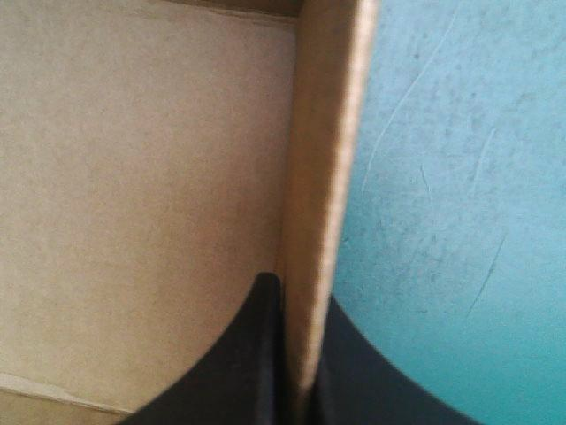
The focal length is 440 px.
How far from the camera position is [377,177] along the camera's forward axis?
0.21 metres

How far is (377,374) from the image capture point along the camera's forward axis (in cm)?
7.3

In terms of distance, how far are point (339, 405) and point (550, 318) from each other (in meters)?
0.19

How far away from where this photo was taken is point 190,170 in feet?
0.62

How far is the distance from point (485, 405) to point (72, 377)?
0.661ft

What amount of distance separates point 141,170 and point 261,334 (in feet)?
0.41

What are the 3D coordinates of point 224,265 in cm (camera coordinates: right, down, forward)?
(-2.6, 3.3, 19.7)

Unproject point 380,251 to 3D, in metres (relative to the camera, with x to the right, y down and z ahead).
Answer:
(0.047, 0.028, 0.210)

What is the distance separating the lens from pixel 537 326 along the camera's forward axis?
0.21 metres

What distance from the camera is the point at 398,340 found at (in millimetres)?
214

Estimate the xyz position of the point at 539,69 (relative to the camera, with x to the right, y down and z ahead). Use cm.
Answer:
(11.6, -5.5, 19.8)

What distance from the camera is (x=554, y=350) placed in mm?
211

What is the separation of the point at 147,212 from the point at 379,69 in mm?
123

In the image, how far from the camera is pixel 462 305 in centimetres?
21.1

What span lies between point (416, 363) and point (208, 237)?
0.12 meters

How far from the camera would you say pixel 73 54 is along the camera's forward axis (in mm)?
186

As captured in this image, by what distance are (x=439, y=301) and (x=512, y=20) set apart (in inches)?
5.21

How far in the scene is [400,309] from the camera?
0.21m
